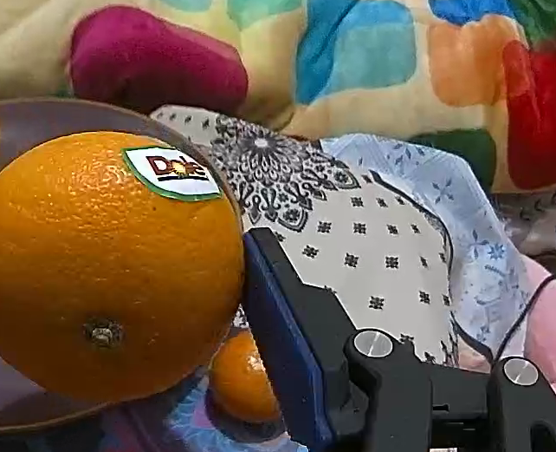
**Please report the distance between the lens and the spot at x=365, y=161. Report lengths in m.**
Close to 0.385 meters.

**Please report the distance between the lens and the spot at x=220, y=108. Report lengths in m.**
Close to 0.424 meters.

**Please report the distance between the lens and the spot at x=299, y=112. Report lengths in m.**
Close to 0.470 meters.

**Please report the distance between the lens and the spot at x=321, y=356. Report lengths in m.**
Close to 0.082 meters.

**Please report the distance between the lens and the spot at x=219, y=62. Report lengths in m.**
Close to 0.417 meters.

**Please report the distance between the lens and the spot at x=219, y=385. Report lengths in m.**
Close to 0.176 meters.

